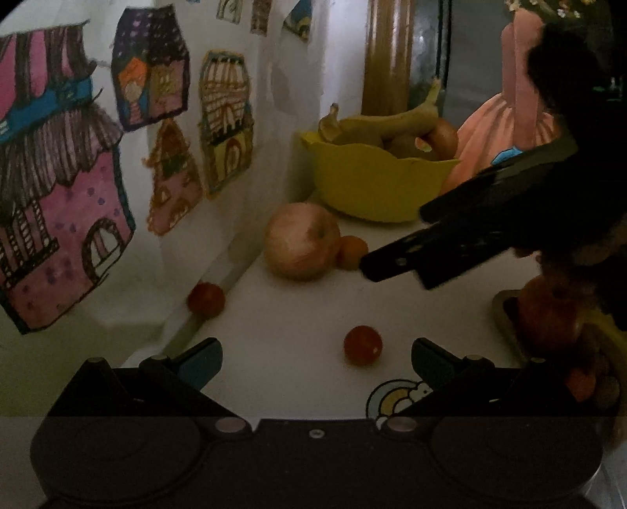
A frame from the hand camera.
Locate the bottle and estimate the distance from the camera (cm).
Not in view
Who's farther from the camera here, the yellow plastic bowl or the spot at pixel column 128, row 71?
The yellow plastic bowl
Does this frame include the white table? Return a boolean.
True
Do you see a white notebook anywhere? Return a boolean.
False
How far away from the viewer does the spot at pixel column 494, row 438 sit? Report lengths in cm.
Around 4.7 cm
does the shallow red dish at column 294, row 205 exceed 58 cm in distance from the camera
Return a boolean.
No shallow red dish in this image
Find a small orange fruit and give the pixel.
column 352, row 251
